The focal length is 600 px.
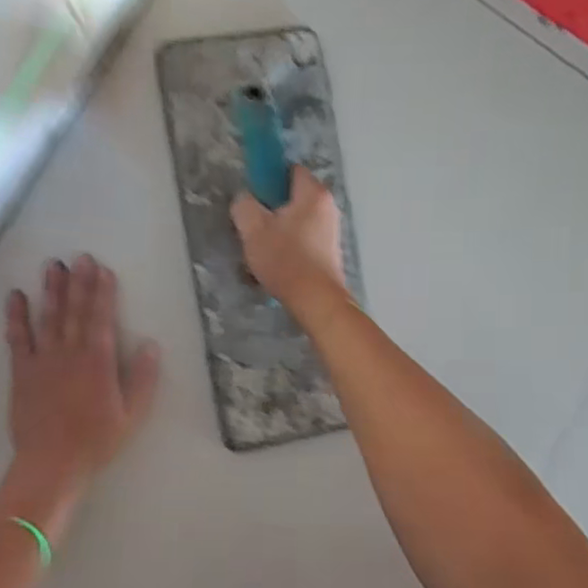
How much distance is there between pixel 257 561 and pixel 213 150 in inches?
14.09

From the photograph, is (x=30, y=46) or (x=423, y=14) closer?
(x=30, y=46)

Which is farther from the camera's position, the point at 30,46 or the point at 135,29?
the point at 135,29

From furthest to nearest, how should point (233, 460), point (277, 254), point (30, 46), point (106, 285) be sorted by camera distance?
point (233, 460) → point (106, 285) → point (277, 254) → point (30, 46)

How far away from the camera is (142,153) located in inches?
21.26

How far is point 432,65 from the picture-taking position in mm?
557

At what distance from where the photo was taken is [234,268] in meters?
0.507

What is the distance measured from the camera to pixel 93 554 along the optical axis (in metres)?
0.497

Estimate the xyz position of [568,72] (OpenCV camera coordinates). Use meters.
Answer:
(0.258, -0.208, 0.564)

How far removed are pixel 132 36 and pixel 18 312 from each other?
24.8cm

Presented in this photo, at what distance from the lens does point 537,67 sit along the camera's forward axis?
55.9cm

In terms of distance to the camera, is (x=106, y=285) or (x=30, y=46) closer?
(x=30, y=46)

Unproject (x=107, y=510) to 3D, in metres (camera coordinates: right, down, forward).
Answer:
(-0.158, 0.183, 0.509)

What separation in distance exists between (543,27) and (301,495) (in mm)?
484

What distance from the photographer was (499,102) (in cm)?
56.4

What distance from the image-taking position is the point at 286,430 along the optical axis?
521mm

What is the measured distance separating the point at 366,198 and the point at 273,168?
15.8cm

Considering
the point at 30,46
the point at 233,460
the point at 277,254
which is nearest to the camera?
the point at 30,46

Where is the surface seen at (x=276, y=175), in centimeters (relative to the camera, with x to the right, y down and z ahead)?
(-1.3, -8.9, 45.1)

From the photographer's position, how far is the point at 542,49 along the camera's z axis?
21.98 inches

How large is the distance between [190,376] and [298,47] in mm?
304

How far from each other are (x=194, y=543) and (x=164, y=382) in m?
0.143

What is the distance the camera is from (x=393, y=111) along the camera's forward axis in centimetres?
56.6
